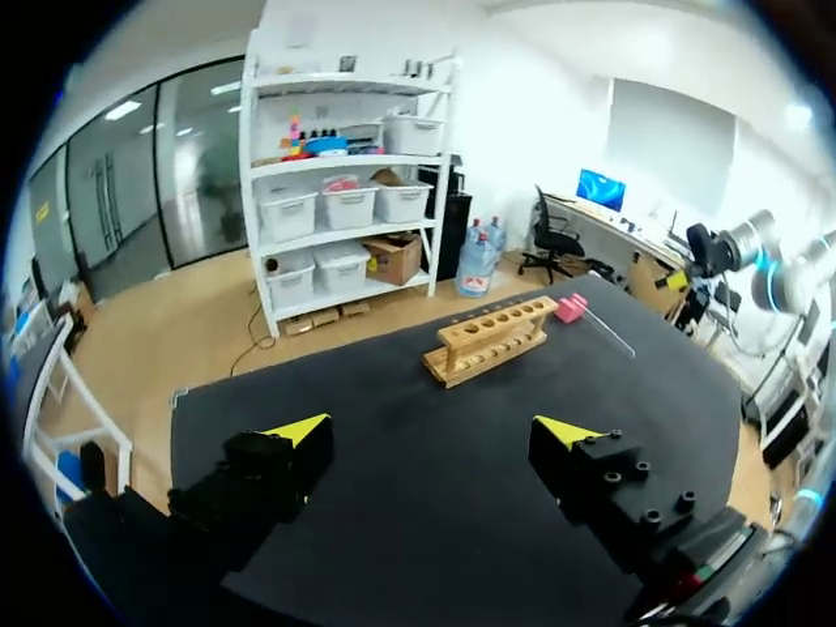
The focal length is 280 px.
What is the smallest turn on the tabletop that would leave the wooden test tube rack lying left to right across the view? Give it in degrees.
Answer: 29°
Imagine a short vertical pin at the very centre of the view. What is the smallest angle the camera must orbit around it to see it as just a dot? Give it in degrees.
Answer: 55°
